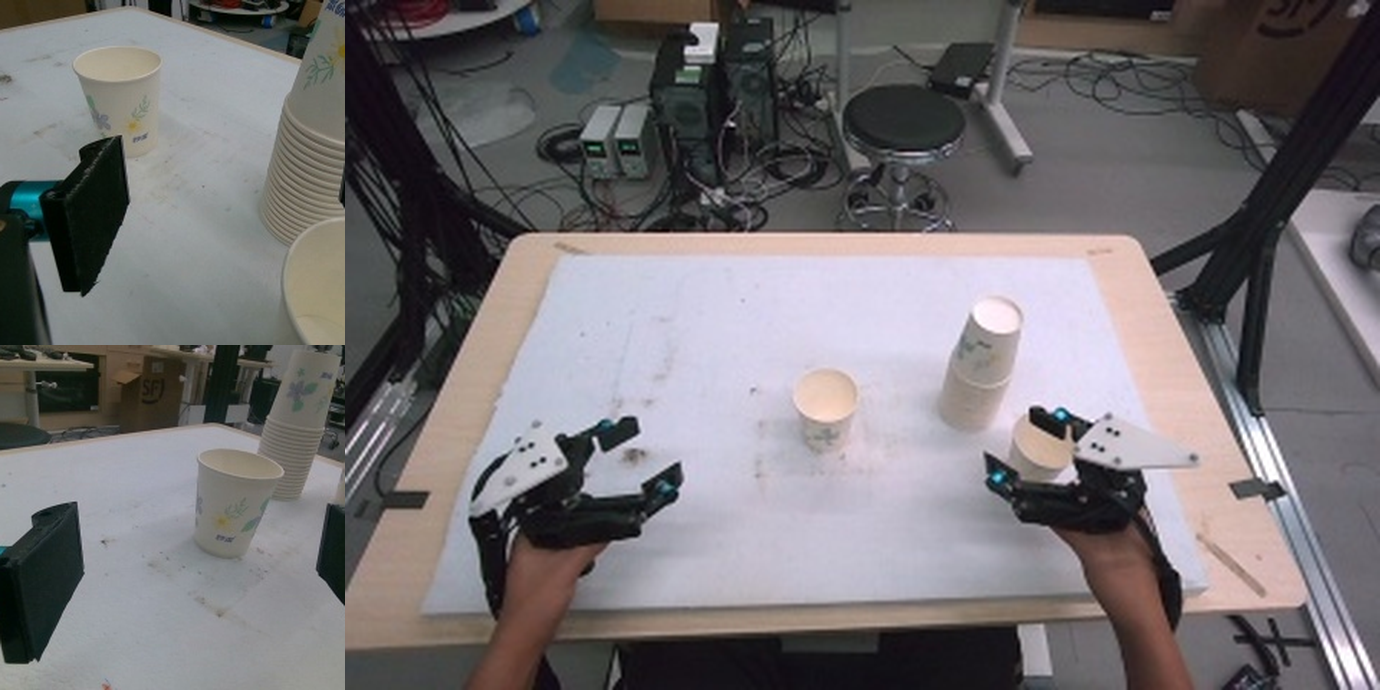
Distance of point 14,189 from the lens, in centimeters?
About 8.7 centimeters.

Depth to point 158,292, please. Measure in centimeters.
The depth is 19.5 centimeters.

Can you measure point 158,292 to point 162,158, in centimeters?
Just about 13.1 centimeters.

What distance separates point 14,189 from point 291,46, in centimeters?
Straight line: 170.5 centimeters.

Which of point 291,46 and point 342,256 is at the front, depth-wise?
Should be point 342,256.

